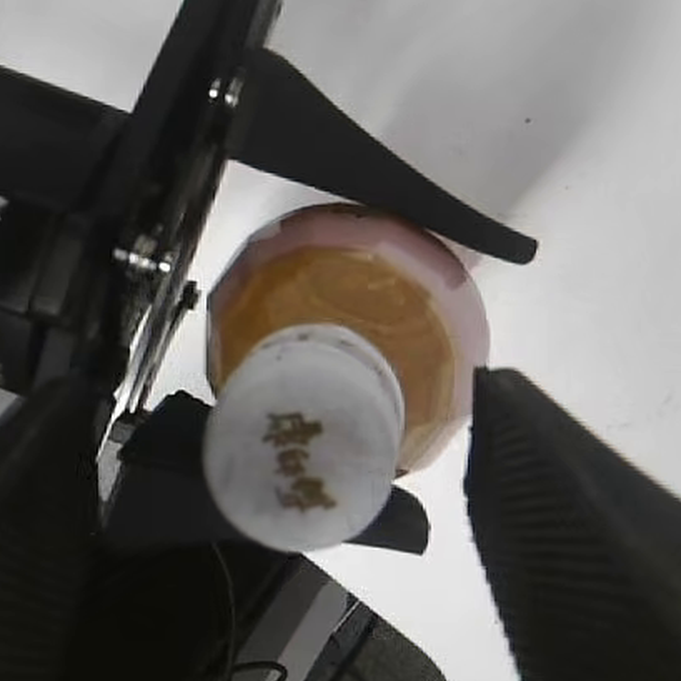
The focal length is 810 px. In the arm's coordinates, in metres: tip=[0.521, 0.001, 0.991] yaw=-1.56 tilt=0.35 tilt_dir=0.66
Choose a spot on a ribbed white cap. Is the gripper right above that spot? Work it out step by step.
Ribbed white cap: pixel (305, 427)
Going straight down, the gripper lands at: (284, 434)
Gap right in the picture: about 0.005 m
Gap up in the picture: about 0.004 m
Picture right, in the arm's axes = (cos(yaw), sin(yaw)) = (cos(-1.56), sin(-1.56)) = (0.011, -1.000)
Picture up, in the arm's axes = (-sin(yaw), cos(yaw)) = (1.000, 0.011)
Move = gap right * picture right + gap up * picture up = 0.005 * (0.011, -1.000) + 0.004 * (1.000, 0.011) = (0.004, -0.005) m
Target = tip + move = (0.521, 0.001) + (0.004, -0.005) = (0.525, -0.004) m
Length of the move = sqrt(0.004^2 + (-0.005)^2) = 0.006 m
Lined up (within 0.02 m)? 0.006 < 0.02, so yes
